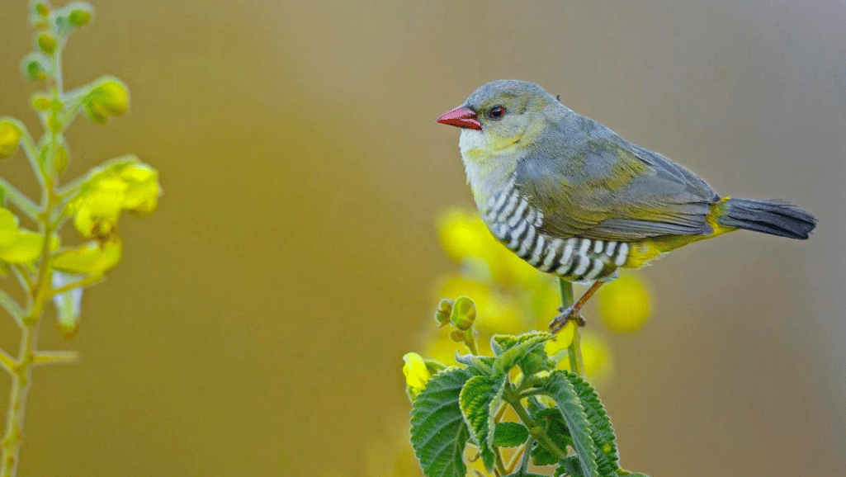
Q: How far does the camera sit from the bird?
A: 0.318 metres.
Q: Please tell me the depth of the surface at (572, 168) as seen from the camera.
A: 0.320 metres.
Q: What's the camera depth reading for the surface at (682, 200)?
A: 0.326 metres.
